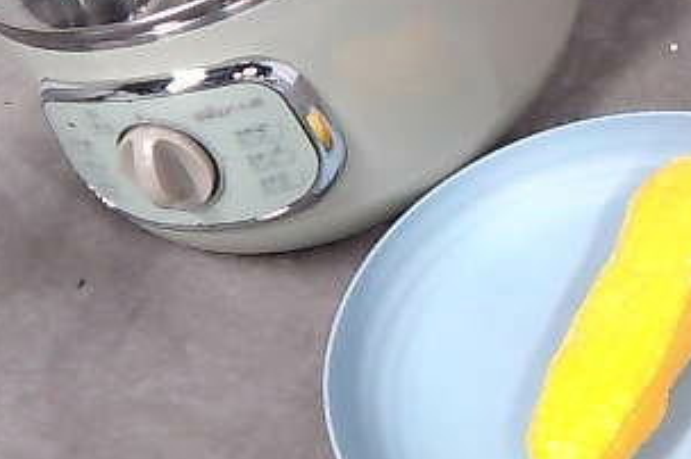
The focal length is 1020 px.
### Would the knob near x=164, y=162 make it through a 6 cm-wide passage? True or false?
true

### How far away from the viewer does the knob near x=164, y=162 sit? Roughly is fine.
approx. 0.38 m

